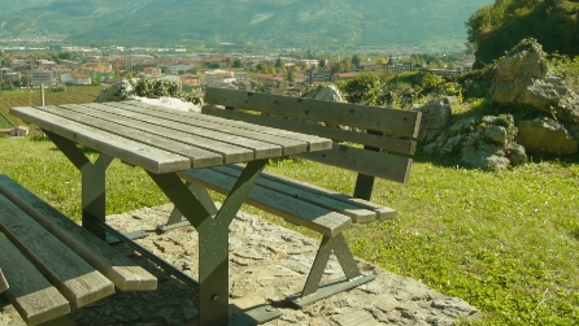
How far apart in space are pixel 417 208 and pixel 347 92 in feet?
21.6

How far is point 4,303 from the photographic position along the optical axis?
7.88 ft

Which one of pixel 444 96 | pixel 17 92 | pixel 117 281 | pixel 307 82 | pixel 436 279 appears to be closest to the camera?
pixel 117 281

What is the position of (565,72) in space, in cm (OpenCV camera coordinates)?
(451, -154, 1002)

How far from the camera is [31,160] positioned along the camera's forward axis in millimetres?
7532

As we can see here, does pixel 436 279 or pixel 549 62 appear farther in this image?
pixel 549 62

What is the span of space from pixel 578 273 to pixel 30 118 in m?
3.91

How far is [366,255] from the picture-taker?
444 centimetres

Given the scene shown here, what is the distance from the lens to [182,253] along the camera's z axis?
14.3 ft

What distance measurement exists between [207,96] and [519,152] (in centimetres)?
467

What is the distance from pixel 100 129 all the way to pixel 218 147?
107 centimetres

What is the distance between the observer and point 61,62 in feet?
77.9

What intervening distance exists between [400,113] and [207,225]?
5.07ft

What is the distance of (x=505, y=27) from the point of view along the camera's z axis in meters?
37.2

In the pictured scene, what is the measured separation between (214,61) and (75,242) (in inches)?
625

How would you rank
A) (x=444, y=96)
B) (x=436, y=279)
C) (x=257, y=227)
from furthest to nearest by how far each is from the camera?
(x=444, y=96) > (x=257, y=227) > (x=436, y=279)

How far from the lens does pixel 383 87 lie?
12.0 metres

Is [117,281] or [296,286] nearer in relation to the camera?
[117,281]

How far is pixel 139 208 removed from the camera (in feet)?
18.0

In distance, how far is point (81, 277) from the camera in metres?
2.43

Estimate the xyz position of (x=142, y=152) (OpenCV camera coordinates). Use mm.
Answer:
(-697, -52, 2692)

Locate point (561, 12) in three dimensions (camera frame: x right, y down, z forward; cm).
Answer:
(1445, -819, 3217)

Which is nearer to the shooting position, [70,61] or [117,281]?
[117,281]
